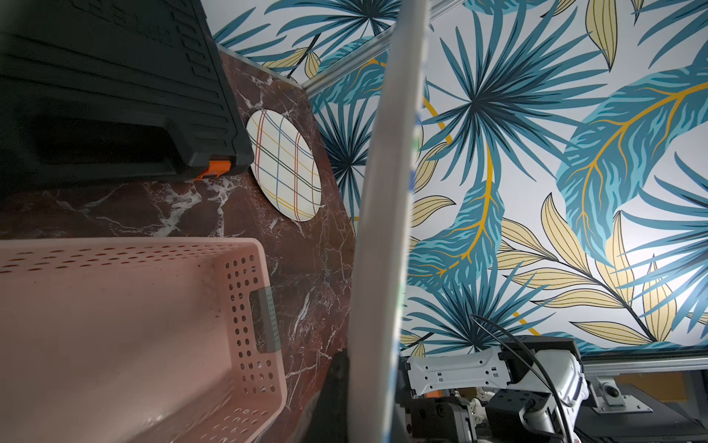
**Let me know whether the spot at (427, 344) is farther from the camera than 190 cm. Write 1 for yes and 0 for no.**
0

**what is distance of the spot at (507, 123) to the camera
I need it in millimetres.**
671 mm

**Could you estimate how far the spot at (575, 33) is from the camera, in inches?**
22.9 in

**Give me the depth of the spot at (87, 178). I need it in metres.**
0.230 m

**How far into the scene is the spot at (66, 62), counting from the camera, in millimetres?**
215 mm

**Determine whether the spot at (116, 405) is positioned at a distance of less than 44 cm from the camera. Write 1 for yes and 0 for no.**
1

